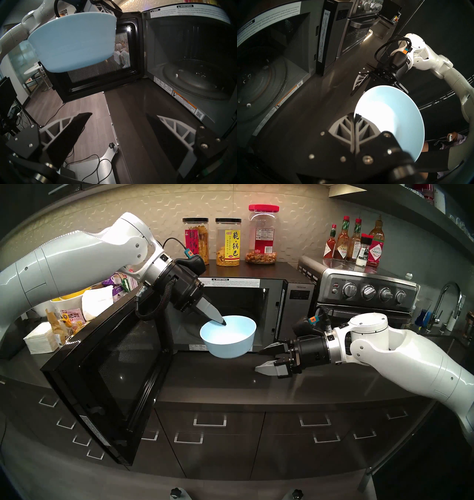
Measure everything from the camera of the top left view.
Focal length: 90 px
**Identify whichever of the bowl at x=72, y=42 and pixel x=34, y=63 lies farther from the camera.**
I think pixel x=34, y=63.

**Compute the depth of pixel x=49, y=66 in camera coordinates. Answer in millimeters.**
I'd estimate 87 mm.

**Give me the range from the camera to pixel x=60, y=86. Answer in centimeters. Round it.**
Maybe 36 cm.

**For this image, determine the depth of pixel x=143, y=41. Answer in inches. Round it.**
It's about 15 in away.

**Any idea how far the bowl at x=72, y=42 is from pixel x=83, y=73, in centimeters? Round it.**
Roughly 32 cm in a straight line.

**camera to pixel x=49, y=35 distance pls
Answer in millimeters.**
Somewhere near 64 mm.

